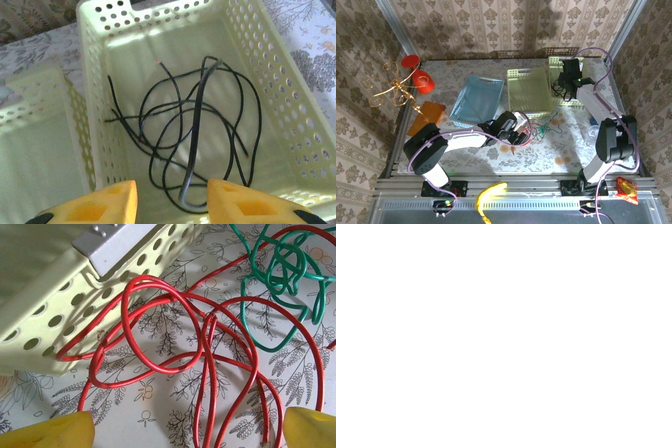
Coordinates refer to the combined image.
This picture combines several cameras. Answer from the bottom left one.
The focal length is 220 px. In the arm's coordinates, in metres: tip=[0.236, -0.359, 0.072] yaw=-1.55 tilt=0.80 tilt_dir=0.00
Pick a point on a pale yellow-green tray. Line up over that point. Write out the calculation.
Pale yellow-green tray: at (56, 306)
Where the gripper would land: (185, 420)
Gap right in the picture ≈ -0.055 m
Gap up in the picture ≈ 0.046 m
Picture right, in the arm's axes = (cos(yaw), sin(yaw)) = (cos(-1.55), sin(-1.55)) = (0.021, -1.000)
Picture up, in the arm's axes = (-sin(yaw), cos(yaw)) = (1.000, 0.021)
Move = gap right * picture right + gap up * picture up = -0.055 * (0.021, -1.000) + 0.046 * (1.000, 0.021) = (0.045, 0.056) m
Target = tip + move = (0.236, -0.359) + (0.045, 0.056) = (0.281, -0.303) m
Length of the move = sqrt(0.045^2 + 0.056^2) = 0.072 m
Lined up before moving (within 0.02 m)? 0.072 >= 0.02, so no
